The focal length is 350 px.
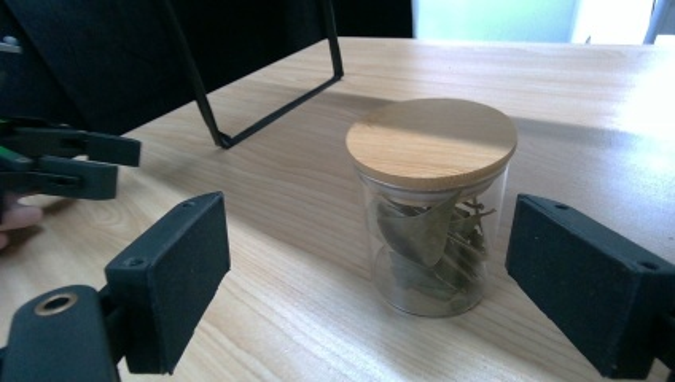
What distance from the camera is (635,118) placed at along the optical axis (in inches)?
10.86

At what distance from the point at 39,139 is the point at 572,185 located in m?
0.379

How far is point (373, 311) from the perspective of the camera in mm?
176

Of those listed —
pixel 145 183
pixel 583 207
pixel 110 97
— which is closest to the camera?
pixel 583 207

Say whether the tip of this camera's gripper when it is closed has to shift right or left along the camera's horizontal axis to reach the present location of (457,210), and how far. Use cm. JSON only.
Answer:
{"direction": "right", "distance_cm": 3.6}

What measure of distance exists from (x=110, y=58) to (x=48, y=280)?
102.5 centimetres

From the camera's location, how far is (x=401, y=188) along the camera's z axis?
125 millimetres

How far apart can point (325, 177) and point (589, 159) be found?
0.192 metres

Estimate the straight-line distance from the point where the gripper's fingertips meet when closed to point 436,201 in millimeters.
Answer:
30

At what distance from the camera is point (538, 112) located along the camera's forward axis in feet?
1.008

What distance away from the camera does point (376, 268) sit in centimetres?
17.2

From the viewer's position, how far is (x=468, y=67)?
420 mm

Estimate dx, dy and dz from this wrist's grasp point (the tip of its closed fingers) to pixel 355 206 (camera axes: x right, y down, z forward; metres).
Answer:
(0.005, 0.005, 0.131)

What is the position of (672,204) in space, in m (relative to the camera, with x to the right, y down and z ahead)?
(0.195, 0.008, 0.200)

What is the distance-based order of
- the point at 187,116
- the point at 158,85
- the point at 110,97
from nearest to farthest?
the point at 187,116 → the point at 110,97 → the point at 158,85

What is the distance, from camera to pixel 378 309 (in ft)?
0.577

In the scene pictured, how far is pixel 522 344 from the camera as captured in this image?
0.493ft

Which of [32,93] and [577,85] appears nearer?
[577,85]

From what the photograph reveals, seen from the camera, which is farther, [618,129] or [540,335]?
[618,129]

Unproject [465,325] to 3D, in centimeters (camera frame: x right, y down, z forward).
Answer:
(6.0, 6.3, 16.1)

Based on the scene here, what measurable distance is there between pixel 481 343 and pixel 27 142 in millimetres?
323

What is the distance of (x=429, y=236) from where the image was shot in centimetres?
13.6

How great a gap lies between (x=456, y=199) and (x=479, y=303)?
7.5cm

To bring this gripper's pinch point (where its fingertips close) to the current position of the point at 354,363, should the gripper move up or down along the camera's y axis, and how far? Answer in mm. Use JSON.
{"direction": "down", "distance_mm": 72}

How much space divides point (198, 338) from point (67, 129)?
21.5 centimetres

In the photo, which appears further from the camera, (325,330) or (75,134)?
(75,134)

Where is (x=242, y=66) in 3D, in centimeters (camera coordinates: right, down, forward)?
(-36.5, -48.5, 134.6)
